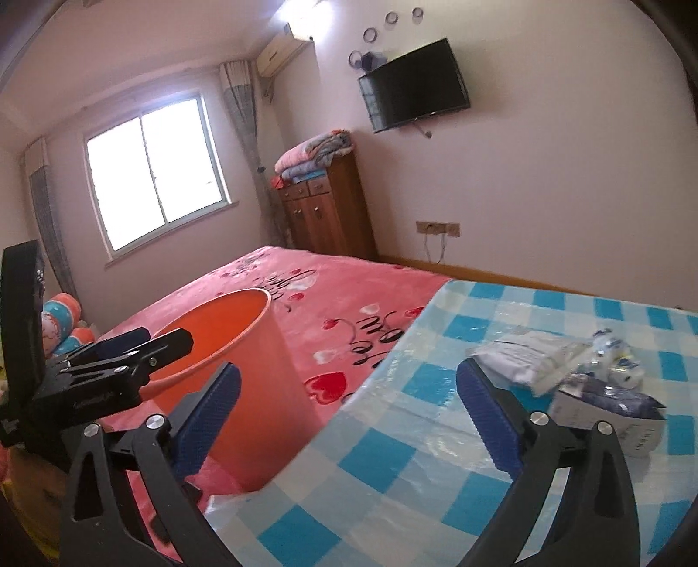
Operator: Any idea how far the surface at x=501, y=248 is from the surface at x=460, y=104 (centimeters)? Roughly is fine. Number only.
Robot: 83
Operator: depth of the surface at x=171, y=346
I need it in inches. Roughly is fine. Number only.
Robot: 5
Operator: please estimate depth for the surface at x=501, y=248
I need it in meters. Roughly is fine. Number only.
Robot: 1.37
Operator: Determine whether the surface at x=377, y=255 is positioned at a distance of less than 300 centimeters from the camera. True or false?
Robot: true
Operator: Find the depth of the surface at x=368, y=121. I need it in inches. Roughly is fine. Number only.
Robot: 64
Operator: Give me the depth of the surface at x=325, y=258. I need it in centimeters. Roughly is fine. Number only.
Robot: 110
